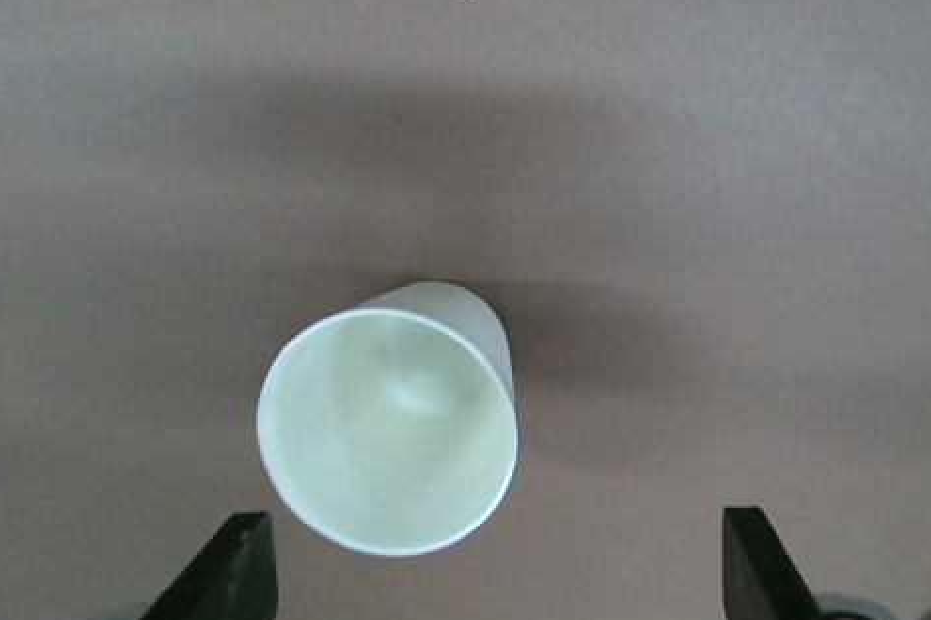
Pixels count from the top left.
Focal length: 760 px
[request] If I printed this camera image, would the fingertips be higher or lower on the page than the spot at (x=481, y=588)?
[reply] higher
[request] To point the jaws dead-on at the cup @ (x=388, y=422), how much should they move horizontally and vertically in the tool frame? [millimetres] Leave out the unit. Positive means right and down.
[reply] -48, 21
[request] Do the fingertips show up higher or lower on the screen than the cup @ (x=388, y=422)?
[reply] lower
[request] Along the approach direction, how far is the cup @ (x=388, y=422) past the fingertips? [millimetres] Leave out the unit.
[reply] 121
